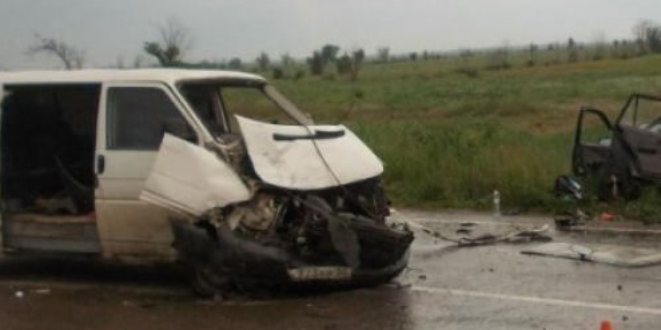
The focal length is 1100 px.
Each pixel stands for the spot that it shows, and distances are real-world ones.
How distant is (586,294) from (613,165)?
603 cm

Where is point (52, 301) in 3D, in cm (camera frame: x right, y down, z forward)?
(-238, 117, 964)

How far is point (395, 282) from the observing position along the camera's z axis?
31.5 feet

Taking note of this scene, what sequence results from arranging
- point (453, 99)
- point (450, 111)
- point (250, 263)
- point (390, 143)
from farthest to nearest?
point (453, 99) > point (450, 111) > point (390, 143) > point (250, 263)

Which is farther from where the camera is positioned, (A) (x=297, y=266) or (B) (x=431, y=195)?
(B) (x=431, y=195)

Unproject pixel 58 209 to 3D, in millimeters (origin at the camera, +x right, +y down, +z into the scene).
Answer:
(-2589, 419, 10696)

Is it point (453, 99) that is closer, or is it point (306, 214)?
point (306, 214)

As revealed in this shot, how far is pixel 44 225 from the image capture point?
10.1 m

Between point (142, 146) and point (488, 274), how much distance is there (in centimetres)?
327

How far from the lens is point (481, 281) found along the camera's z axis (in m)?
9.58

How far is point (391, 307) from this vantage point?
8.60m

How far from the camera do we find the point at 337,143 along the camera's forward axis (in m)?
9.59

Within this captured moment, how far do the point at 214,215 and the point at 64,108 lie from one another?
309cm

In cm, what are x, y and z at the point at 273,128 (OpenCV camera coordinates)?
(-47, -30, 913)

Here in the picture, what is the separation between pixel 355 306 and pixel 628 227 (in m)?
5.21

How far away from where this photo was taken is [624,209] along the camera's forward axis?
1376cm

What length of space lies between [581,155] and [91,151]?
23.3 ft

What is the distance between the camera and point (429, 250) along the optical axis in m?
11.4

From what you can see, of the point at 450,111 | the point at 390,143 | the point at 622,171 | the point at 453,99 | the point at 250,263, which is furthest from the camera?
the point at 453,99

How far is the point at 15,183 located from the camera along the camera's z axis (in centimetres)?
1051

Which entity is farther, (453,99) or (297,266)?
(453,99)

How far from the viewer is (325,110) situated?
144 feet

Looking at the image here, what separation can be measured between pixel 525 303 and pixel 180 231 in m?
2.78
